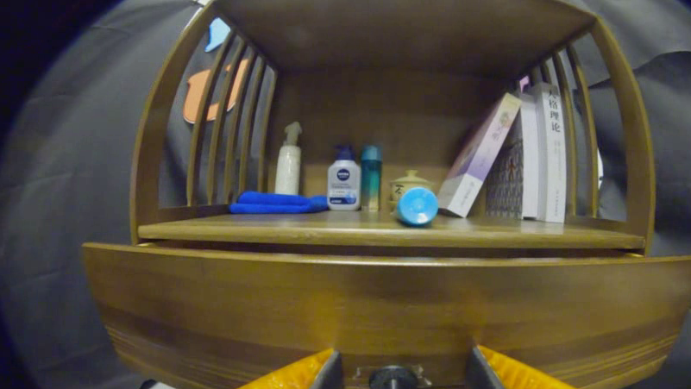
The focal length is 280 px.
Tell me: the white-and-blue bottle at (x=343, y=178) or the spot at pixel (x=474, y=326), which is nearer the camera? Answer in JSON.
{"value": "spot at pixel (x=474, y=326)"}
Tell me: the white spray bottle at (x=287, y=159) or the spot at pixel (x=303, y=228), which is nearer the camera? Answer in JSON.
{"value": "spot at pixel (x=303, y=228)"}
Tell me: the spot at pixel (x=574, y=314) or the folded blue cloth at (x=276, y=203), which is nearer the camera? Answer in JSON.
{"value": "spot at pixel (x=574, y=314)"}
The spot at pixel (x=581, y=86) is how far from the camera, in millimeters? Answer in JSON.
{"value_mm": 267}
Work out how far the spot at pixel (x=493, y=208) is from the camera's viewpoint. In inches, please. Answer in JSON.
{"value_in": 18.3}
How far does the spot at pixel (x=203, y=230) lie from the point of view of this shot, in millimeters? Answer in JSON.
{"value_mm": 210}
